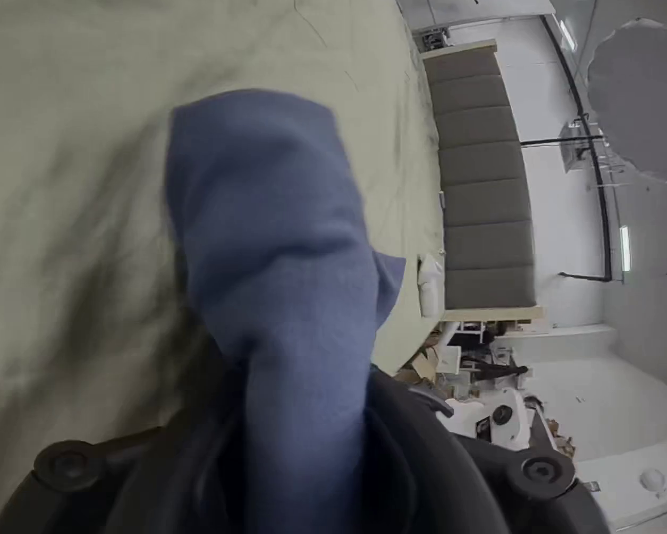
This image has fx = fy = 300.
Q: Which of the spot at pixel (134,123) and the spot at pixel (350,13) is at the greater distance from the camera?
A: spot at pixel (350,13)
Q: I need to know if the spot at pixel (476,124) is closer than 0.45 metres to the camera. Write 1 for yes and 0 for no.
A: 0
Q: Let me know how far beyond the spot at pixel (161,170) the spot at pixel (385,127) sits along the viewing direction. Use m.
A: 0.303
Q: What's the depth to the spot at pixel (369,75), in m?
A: 0.347
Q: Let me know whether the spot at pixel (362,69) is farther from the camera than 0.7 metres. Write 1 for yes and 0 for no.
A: 0
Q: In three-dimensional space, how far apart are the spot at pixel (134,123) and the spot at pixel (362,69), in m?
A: 0.327
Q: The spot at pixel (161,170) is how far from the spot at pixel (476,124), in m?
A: 1.257
